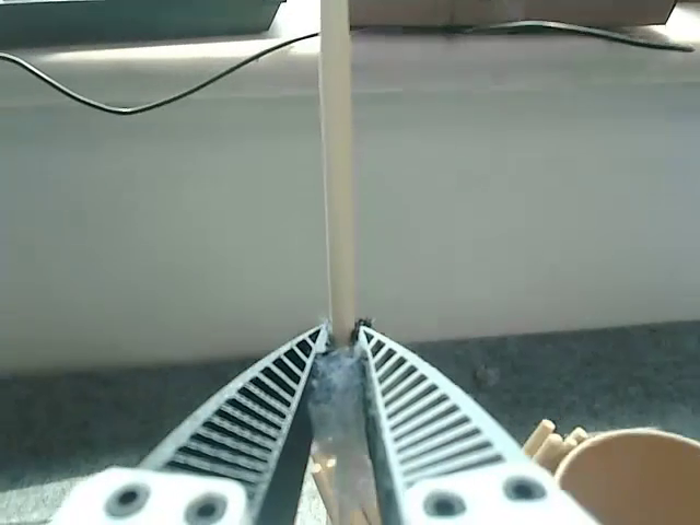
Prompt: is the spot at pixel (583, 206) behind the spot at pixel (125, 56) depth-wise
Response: yes

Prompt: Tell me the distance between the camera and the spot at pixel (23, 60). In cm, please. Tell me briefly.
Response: Approximately 24.2 cm.

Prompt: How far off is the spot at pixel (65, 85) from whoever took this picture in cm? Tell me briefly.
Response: Estimated at 25.3 cm.

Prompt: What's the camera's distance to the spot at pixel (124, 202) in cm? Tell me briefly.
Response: The camera is 34.2 cm from the spot at pixel (124, 202).

